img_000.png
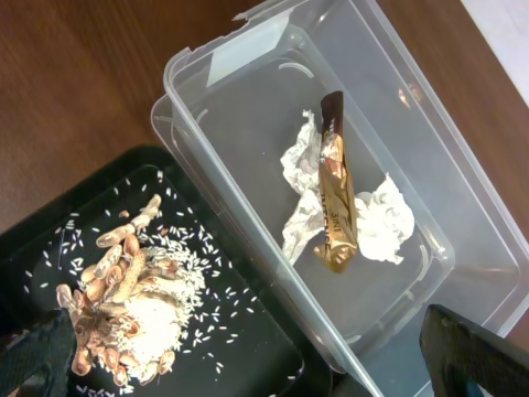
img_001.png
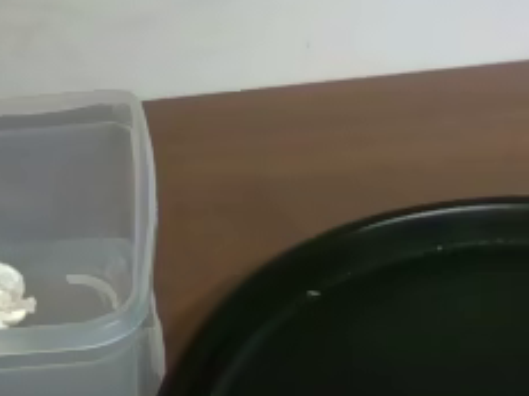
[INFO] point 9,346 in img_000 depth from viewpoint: 6.9 centimeters
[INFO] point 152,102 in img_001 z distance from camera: 61.1 centimeters
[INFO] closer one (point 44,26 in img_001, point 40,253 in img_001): point 40,253 in img_001
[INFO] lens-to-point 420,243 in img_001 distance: 42.2 centimeters
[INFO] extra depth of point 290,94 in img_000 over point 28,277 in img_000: 8.8 centimeters
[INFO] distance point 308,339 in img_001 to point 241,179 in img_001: 16.2 centimeters
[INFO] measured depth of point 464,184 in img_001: 49.4 centimeters
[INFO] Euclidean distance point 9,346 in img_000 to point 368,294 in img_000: 35.0 centimeters
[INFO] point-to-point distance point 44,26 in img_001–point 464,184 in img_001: 33.2 centimeters
